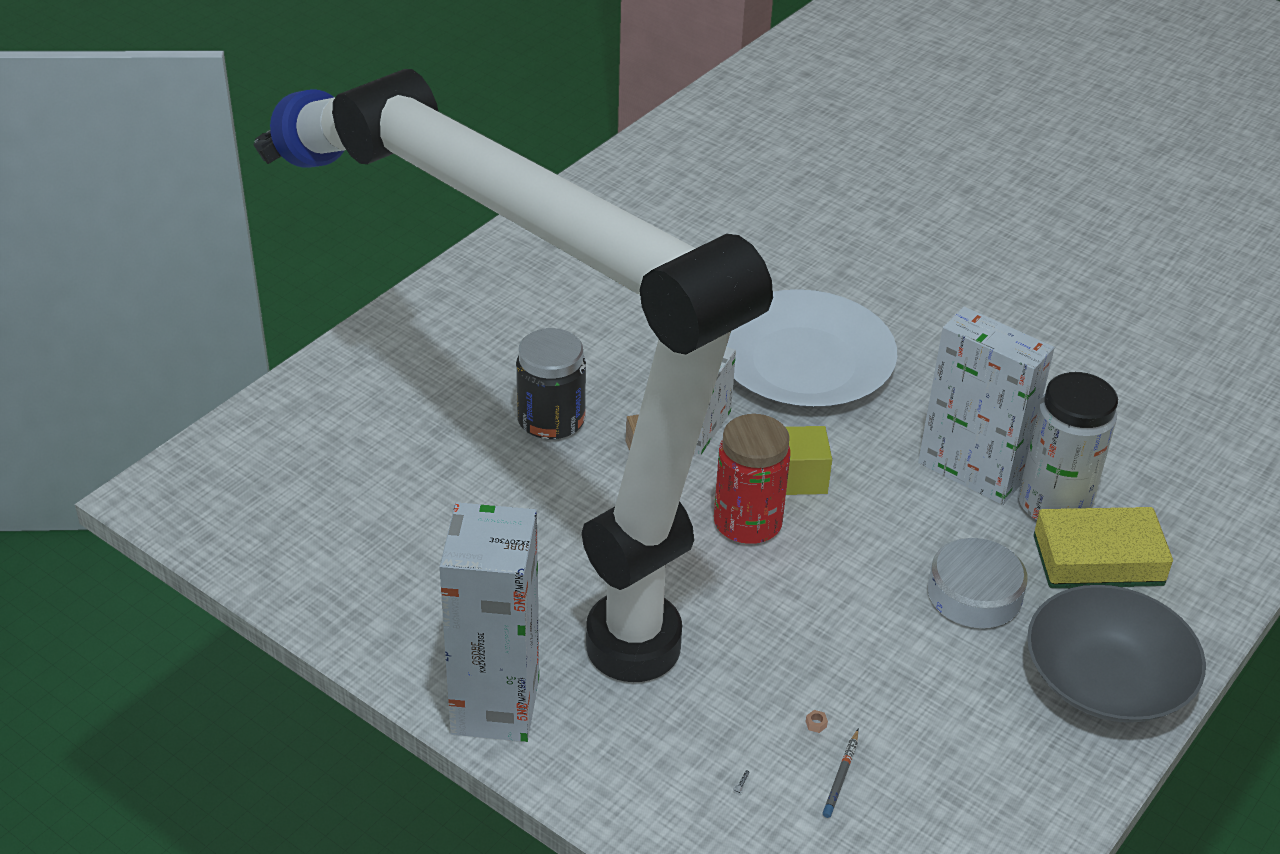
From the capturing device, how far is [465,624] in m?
1.403

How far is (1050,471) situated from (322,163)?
721 millimetres

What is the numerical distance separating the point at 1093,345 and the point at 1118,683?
46.6cm

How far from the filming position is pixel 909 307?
6.358ft

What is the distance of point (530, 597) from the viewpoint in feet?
4.649

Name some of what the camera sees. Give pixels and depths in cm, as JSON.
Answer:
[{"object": "block", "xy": [809, 460], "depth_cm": 169.0}, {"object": "jar", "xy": [752, 478], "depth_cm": 160.7}]

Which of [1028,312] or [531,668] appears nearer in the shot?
[531,668]

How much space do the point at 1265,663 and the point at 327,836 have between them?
4.252ft

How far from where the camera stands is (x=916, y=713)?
5.015ft

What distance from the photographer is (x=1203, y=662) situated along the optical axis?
1.529 meters

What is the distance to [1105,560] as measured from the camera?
63.77 inches

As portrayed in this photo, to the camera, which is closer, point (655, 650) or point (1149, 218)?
point (655, 650)

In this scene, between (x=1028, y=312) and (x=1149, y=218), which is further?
(x=1149, y=218)

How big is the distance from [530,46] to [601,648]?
7.741ft

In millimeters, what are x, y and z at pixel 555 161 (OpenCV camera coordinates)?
(-158, -495, 3373)

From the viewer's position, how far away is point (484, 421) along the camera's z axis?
1.784 m

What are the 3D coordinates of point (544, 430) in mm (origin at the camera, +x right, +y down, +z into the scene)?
(-92, 3, 1752)

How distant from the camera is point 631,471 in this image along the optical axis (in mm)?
1393
